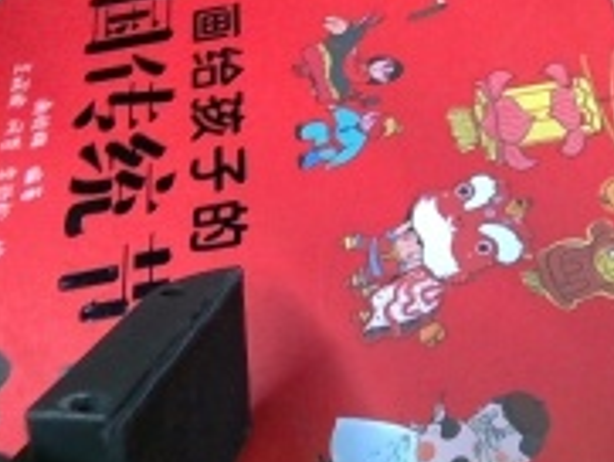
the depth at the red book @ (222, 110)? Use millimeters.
126 mm
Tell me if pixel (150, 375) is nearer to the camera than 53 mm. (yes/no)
No
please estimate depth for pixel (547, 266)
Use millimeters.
98 mm
